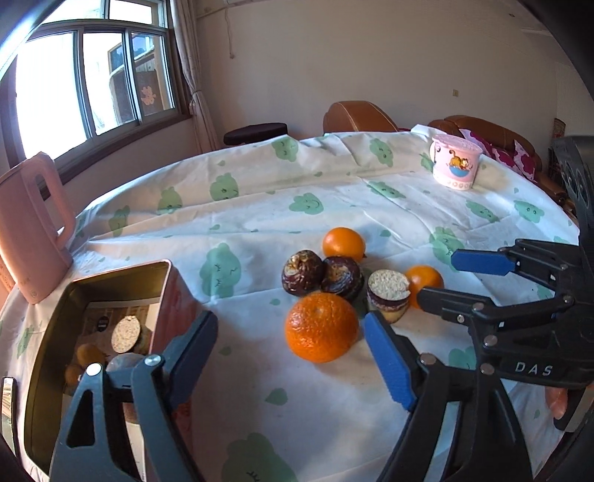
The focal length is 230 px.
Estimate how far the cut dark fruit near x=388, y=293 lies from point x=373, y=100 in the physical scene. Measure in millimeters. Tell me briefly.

That's roughly 2519 mm.

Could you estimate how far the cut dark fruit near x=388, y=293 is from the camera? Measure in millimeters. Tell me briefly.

The cut dark fruit near x=388, y=293 sits about 141 mm away.

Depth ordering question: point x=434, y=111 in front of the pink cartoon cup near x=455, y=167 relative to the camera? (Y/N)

N

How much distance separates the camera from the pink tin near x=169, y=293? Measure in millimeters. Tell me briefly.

Approximately 142 mm.

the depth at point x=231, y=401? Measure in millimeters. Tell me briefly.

119 mm.

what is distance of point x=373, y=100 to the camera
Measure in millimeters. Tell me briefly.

Depth: 1871 mm.

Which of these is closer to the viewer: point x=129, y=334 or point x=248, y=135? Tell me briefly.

Point x=129, y=334, it seems.

